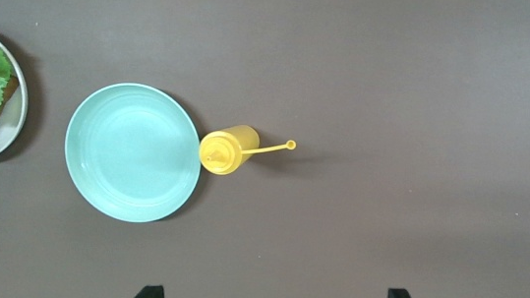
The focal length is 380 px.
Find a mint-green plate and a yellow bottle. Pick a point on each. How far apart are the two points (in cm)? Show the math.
Mint-green plate: pixel (132, 139), depth ~ 55.3 cm
Yellow bottle: pixel (226, 149), depth ~ 39.7 cm
Offset across the image ~ 17.1 cm
Depth offset = 55.3 - 39.7 = 15.6 cm
Total distance = sqrt(offset across the image**2 + depth offset**2) = sqrt(17.1**2 + 15.6**2) = 23.1 cm
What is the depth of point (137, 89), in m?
0.53
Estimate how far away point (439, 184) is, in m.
0.54
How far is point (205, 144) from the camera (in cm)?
40.1
